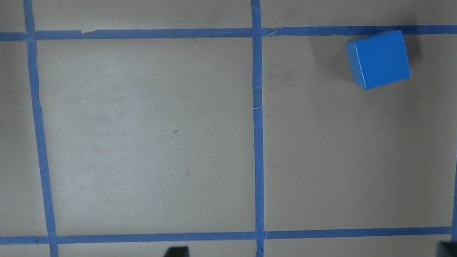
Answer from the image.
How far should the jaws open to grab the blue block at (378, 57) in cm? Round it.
6 cm wide.
